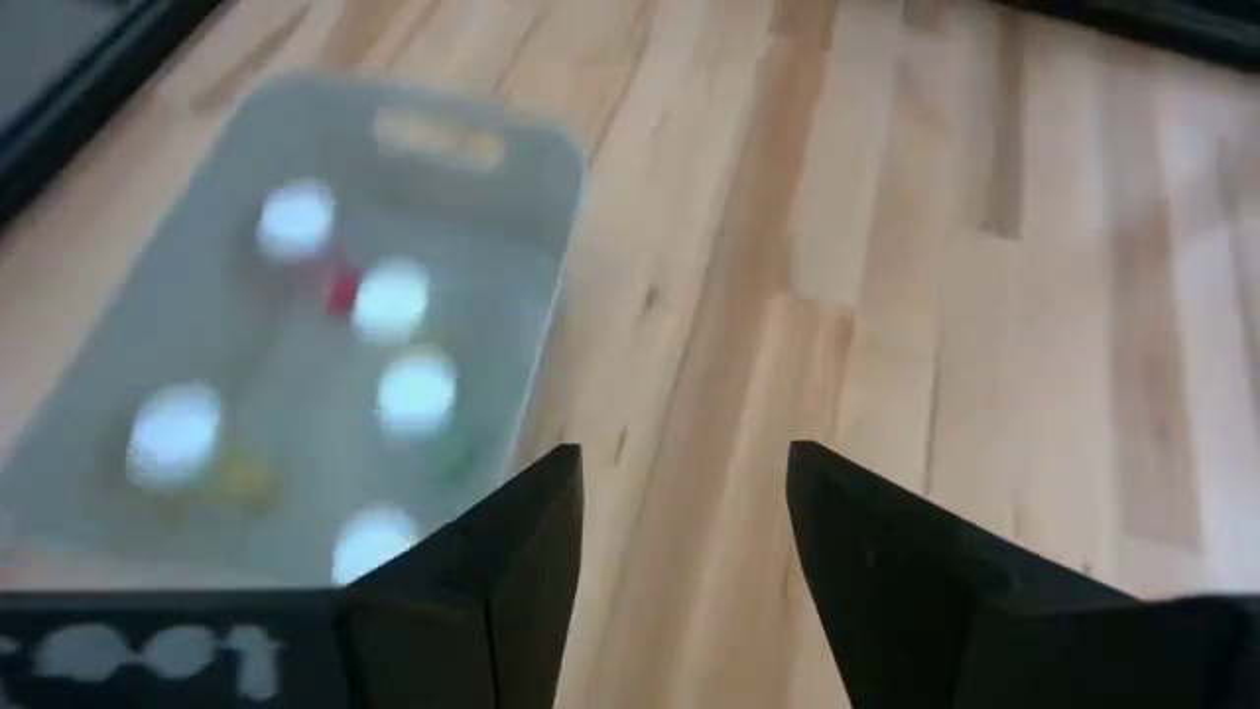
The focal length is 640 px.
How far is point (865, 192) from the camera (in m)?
0.377
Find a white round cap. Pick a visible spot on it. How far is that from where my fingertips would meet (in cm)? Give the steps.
Where the fingertips would meet: pixel (694, 473), depth ≈ 11.0 cm
White round cap: pixel (390, 298), depth ≈ 23.6 cm
Ahead = object depth - fingertip depth = 23.6 - 11.0 = 12.6 cm
Right of the fingertips ≈ -10.1 cm
Down from the fingertips ≈ -4.3 cm
Total distance = √(ahead² + right² + down²) = √(12.6² + (-10.1)² + (-4.3)²) = 16.7 cm
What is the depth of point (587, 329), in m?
0.316
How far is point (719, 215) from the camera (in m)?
0.357
